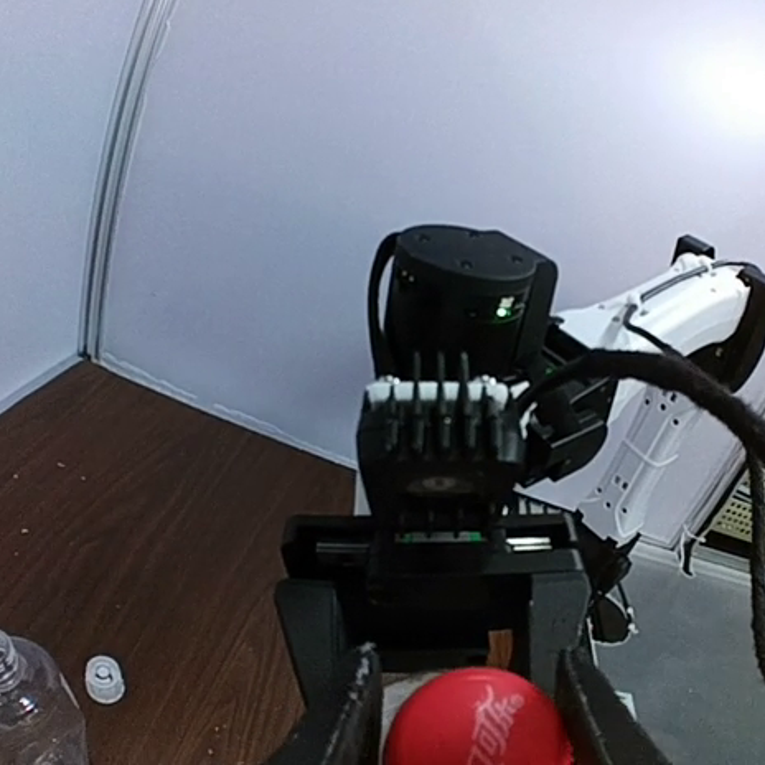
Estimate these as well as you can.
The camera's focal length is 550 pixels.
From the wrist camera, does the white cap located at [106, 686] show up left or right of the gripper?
left

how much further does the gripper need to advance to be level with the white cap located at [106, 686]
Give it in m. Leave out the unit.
0.135

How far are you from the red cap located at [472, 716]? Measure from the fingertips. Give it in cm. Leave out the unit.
1.7

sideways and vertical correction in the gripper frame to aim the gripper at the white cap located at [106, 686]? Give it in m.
0.279 to the left; 0.260 down

